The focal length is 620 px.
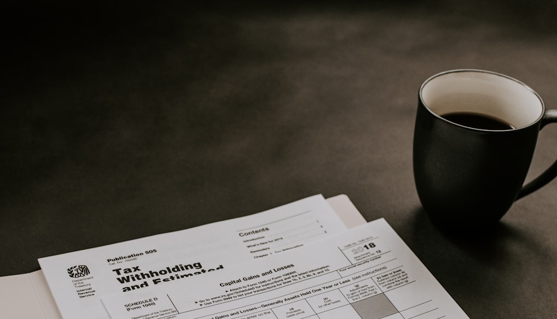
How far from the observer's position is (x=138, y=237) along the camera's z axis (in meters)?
0.63

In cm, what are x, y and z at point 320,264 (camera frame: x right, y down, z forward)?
(4, 10, 58)

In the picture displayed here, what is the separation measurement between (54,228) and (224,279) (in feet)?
0.64

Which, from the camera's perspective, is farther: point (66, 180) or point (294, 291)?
point (66, 180)

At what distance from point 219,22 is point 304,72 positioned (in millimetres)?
221

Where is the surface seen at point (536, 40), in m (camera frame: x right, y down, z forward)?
(0.42, -0.19, 1.02)

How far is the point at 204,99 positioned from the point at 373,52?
0.29m

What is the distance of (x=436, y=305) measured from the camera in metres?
0.54

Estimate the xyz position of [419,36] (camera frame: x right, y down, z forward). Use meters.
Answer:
(0.23, -0.20, 1.04)

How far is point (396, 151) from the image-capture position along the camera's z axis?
2.50 feet

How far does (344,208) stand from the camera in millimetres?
659

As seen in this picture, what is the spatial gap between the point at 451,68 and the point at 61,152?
57 centimetres

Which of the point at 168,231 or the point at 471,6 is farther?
the point at 471,6

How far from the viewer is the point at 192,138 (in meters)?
0.78

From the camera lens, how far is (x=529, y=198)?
0.69m

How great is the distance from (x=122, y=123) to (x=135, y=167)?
0.10 metres

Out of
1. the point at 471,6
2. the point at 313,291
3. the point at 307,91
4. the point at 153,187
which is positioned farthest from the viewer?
the point at 471,6

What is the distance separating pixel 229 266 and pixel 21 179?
0.93 ft

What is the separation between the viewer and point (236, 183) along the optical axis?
2.31 feet

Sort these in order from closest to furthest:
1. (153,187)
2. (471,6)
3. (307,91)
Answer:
(153,187) < (307,91) < (471,6)

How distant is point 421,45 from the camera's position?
101 cm

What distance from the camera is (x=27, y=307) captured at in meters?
0.53

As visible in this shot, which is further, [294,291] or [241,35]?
[241,35]
